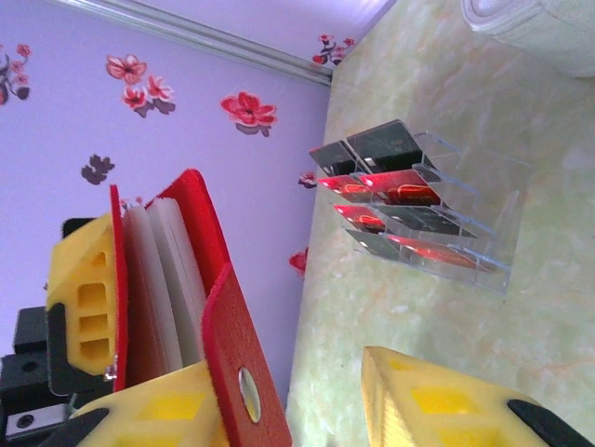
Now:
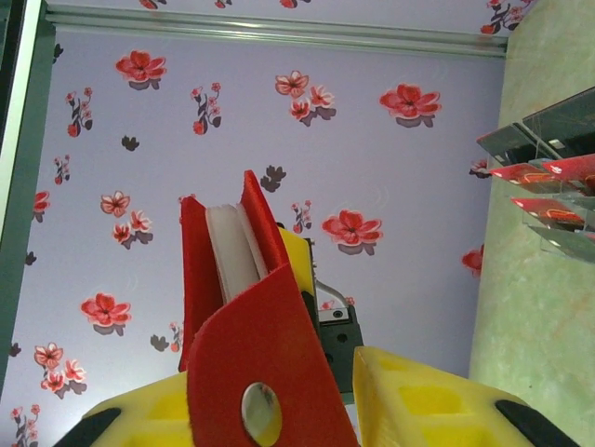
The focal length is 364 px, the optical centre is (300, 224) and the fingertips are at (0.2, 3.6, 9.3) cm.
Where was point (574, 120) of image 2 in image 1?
[383, 143]
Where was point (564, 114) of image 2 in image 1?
[377, 137]
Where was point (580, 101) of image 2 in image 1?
[389, 128]
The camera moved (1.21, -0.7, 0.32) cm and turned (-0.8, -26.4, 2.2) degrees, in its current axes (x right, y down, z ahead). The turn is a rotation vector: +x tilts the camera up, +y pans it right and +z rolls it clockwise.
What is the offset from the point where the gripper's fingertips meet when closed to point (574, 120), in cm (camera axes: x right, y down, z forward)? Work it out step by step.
In image 1: (383, 143)
Lens distortion: small, but the parallax is too slight for a reliable depth
Depth by eye ~ 22.4 cm
Right of the camera ~ 17.1 cm
Down from the camera ~ -6.5 cm
From the fingertips = (right, down, depth) - fingertips = (17.1, -6.5, 22.4) - (0.2, 3.6, 9.3) = (16.9, -10.1, 13.1) cm
Would closing now pinch that exact spot? no
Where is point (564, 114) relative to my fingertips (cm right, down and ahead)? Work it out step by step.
In image 1: (377, 137)
Lens distortion: small, but the parallax is too slight for a reliable depth
Depth by eye ~ 22.5 cm
Right of the camera ~ 16.6 cm
Down from the camera ~ -6.9 cm
From the fingertips = (right, down, depth) - fingertips = (16.6, -6.9, 22.5) - (0.2, 3.6, 9.3) = (16.4, -10.5, 13.2) cm
Would closing now pinch that exact spot? no
